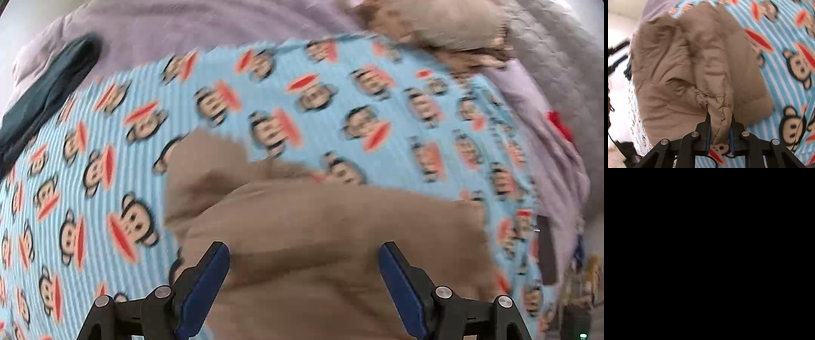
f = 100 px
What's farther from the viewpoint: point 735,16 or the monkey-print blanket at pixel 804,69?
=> point 735,16
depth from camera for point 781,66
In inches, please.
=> 4
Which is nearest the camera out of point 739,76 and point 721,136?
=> point 721,136
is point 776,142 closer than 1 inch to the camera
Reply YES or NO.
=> NO
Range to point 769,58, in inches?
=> 5
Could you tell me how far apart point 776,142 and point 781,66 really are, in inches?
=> 4
